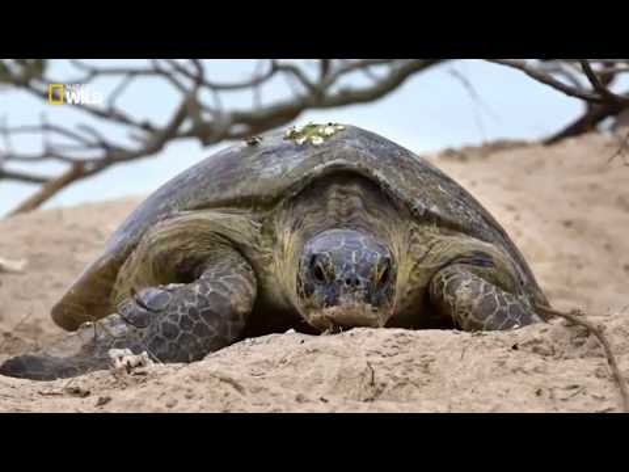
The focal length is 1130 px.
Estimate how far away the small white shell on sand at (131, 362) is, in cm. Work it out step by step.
Edge pixels: (108, 354), (154, 363)
True size ≈ 13.1 cm
Size in the image = sqrt((154 - 108)^2 + (363 - 354)^2) = 47 px
Depth = focal length * true size / size in the image = 1130 * 13.1 / 47 = 315.0 cm
